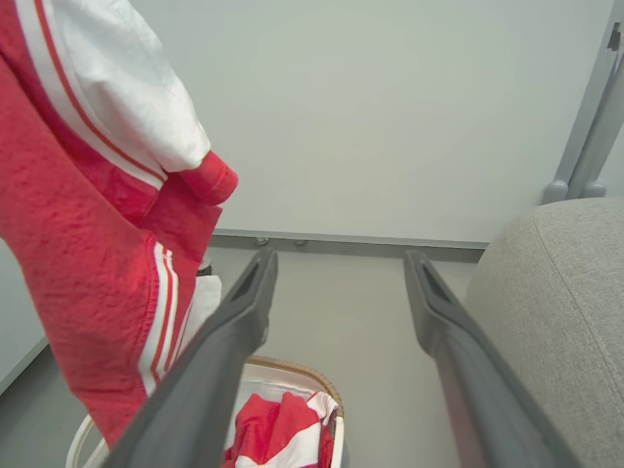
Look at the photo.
Checking: how far is the basket seen at (x=309, y=371) from my camera right now? A rough figure will do. Reply in plain English. 412 mm or so.
Pixel (x=522, y=288) is how far from the camera? A rough figure will do. Reply in plain English. Close to 299 mm.
At what distance from the camera does pixel (x=621, y=34) appear? A rough figure will do. Reply in plain English. Depth: 422 mm.
Let me know the depth of pixel (x=373, y=117). A rough figure will do. Reply in plain English. Somewhere near 577 mm.
So how far is the basket seen at (x=309, y=371) from pixel (x=611, y=116)? A rough figure will do. Reply in plain English. About 631 mm apart.
